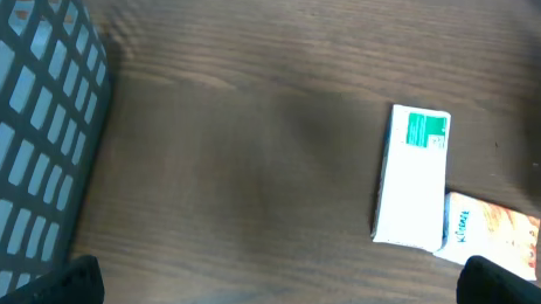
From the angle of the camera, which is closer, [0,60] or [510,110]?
[0,60]

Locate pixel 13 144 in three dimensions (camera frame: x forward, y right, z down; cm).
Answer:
(21.4, -14.4, -0.4)

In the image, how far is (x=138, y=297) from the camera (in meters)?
0.303

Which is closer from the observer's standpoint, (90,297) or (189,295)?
(90,297)

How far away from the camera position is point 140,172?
341mm

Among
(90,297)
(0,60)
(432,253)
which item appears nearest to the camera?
(90,297)

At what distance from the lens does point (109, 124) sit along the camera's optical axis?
0.358 metres

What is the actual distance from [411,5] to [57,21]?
13.82 inches

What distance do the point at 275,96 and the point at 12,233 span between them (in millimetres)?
237

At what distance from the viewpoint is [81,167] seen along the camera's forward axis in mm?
314

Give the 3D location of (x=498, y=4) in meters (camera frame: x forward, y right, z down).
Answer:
(0.417, 0.259, -0.168)

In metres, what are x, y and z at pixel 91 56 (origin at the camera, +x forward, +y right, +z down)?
(0.304, -0.143, -0.076)

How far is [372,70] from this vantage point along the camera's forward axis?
0.383 m

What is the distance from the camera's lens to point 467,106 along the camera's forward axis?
0.369m

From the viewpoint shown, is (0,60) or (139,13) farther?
(139,13)

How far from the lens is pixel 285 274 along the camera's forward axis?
0.311 metres

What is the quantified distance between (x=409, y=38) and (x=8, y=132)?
36.6 cm

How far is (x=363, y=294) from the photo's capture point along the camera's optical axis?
1.003 ft

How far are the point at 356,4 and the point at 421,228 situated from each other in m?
0.255

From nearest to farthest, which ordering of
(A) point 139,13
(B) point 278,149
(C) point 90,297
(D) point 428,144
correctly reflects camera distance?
(C) point 90,297 < (D) point 428,144 < (B) point 278,149 < (A) point 139,13

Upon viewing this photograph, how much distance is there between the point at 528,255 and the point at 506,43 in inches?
9.12

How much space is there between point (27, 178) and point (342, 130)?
253mm

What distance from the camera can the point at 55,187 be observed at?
27.2cm
